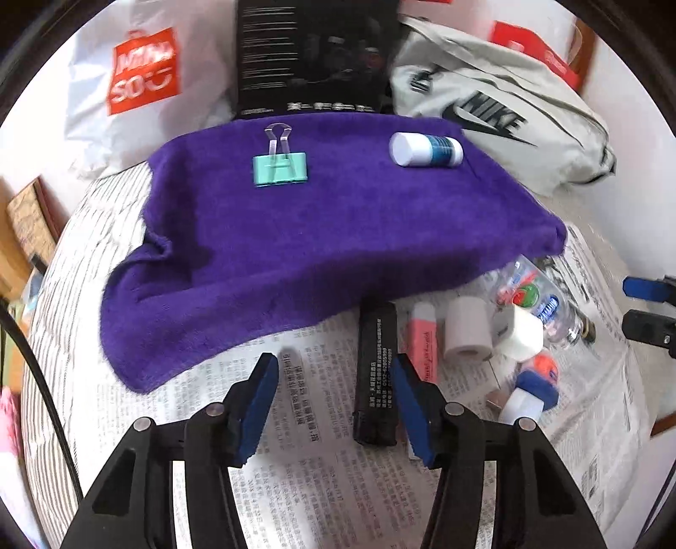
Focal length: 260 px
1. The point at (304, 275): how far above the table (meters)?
~0.037 m
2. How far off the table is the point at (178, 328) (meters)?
~0.029 m
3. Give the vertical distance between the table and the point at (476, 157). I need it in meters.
~0.036 m
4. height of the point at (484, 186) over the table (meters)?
~0.015 m
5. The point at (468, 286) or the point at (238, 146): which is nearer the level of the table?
the point at (468, 286)
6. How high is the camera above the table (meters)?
~0.132 m
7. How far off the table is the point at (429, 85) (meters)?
~0.090 m
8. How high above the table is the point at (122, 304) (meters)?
~0.040 m
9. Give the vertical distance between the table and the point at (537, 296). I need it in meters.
~0.029 m
